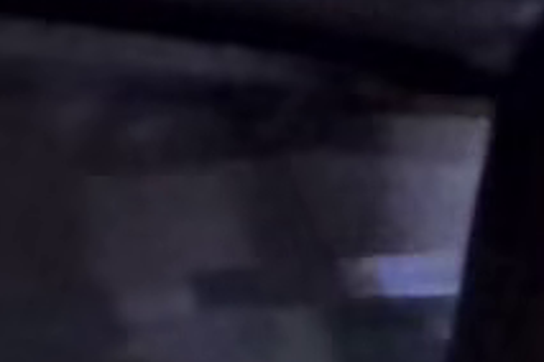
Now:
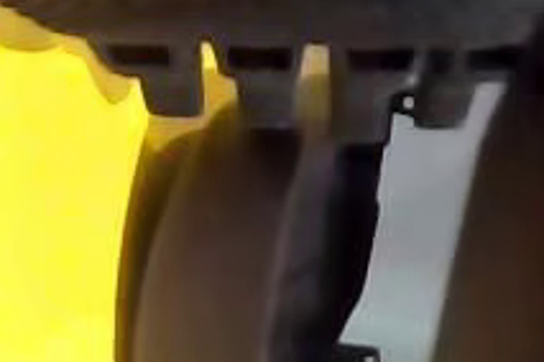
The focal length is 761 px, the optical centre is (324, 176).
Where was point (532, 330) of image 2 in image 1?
on the gripper
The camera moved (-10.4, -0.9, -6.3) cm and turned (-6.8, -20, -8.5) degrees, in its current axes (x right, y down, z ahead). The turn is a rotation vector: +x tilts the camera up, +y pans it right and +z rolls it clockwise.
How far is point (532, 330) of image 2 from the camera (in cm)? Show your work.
Match in image 1: it moves with the camera, so can't triangulate
Depth ≈ 5.8 cm
